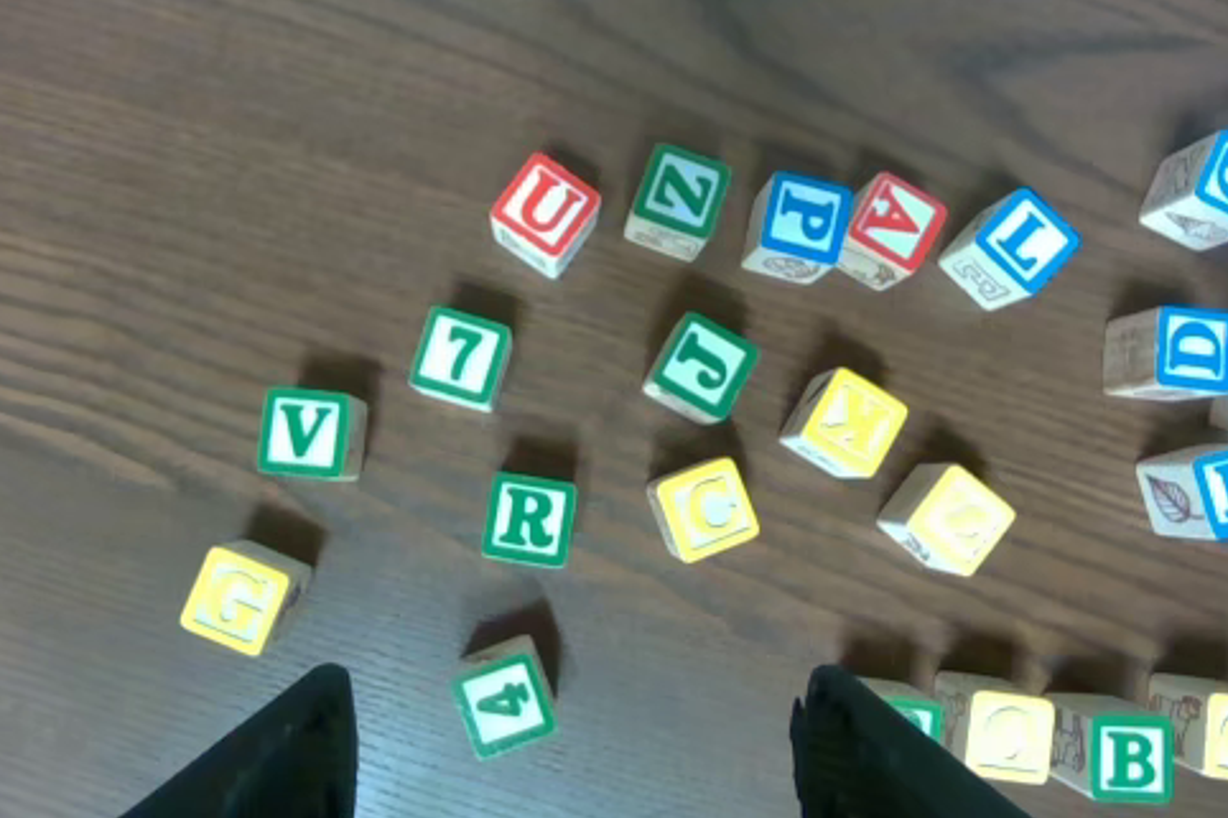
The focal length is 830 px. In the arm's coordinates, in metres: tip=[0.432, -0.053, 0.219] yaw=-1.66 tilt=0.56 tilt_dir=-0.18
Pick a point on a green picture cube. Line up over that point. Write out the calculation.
Green picture cube: at (526, 523)
Spot straight below the gripper: (533, 572)
Gap right in the image ≈ -0.004 m
Gap up in the image ≈ 0.017 m
Image right, in the arm's axes = (cos(yaw), sin(yaw)) = (cos(-1.66), sin(-1.66)) = (-0.089, -0.996)
Image up, in the arm's axes = (-sin(yaw), cos(yaw)) = (0.996, -0.089)
Move = gap right × image right + gap up × image up = -0.004 × (-0.089, -0.996) + 0.017 × (0.996, -0.089) = (0.017, 0.002) m
Target = tip + move = (0.432, -0.053) + (0.017, 0.002) = (0.449, -0.051) m
Length of the move = √(0.017² + 0.002²) = 0.017 m
Already lined up (within 0.02 m)? 0.017 < 0.02, so yes
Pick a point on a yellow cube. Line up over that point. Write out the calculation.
Yellow cube: at (701, 500)
Spot straight below the gripper: (533, 572)
Gap right in the image ≈ 0.058 m
Gap up in the image ≈ 0.025 m
Image right, in the arm's axes = (cos(yaw), sin(yaw)) = (cos(-1.66), sin(-1.66)) = (-0.089, -0.996)
Image up, in the arm's axes = (-sin(yaw), cos(yaw)) = (0.996, -0.089)
Move = gap right × image right + gap up × image up = 0.058 × (-0.089, -0.996) + 0.025 × (0.996, -0.089) = (0.020, -0.060) m
Target = tip + move = (0.432, -0.053) + (0.020, -0.060) = (0.452, -0.113) m
Length of the move = √(0.020² + (-0.060)²) = 0.063 m
Already lined up (within 0.02 m)? 0.063 ≥ 0.02, so no
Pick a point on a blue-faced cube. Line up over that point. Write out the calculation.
Blue-faced cube: at (1221, 179)
Spot straight below the gripper: (533, 572)
Gap right in the image ≈ 0.254 m
Gap up in the image ≈ 0.147 m
Image right, in the arm's axes = (cos(yaw), sin(yaw)) = (cos(-1.66), sin(-1.66)) = (-0.089, -0.996)
Image up, in the arm's axes = (-sin(yaw), cos(yaw)) = (0.996, -0.089)
Move = gap right × image right + gap up × image up = 0.254 × (-0.089, -0.996) + 0.147 × (0.996, -0.089) = (0.124, -0.266) m
Target = tip + move = (0.432, -0.053) + (0.124, -0.266) = (0.556, -0.319) m
Length of the move = √(0.124² + (-0.266)²) = 0.293 m
Already lined up (within 0.02 m)? 0.293 ≥ 0.02, so no
